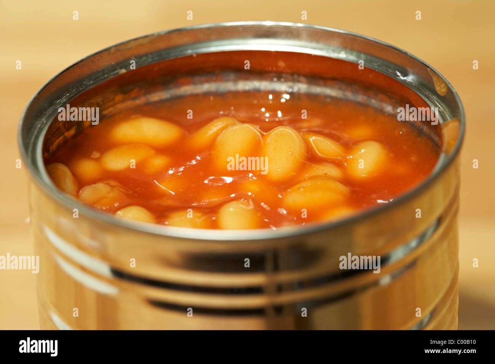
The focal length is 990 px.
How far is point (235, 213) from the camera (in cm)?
18.7
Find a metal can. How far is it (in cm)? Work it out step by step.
Location: (278, 261)
Edge pixels: (29, 192), (455, 198)
Size in the image = √((455 − 29)² + (198 − 192)²) = 426 px
Physical size ≈ 7.2 cm
Depth = focal length × physical size ÷ size in the image = 990 × 7.2 ÷ 426 = 16.7 cm
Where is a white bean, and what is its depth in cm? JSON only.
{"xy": [62, 178], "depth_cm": 19.6}
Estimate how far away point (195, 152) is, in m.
0.21
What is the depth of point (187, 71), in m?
0.22
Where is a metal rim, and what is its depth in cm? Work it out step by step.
Location: (222, 232)
Edge pixels: (31, 174), (460, 142)
Size in the image = √((460 − 31)² + (174 − 142)²) = 430 px
Physical size ≈ 6.7 cm
Depth = focal length × physical size ÷ size in the image = 990 × 6.7 ÷ 430 = 15.4 cm
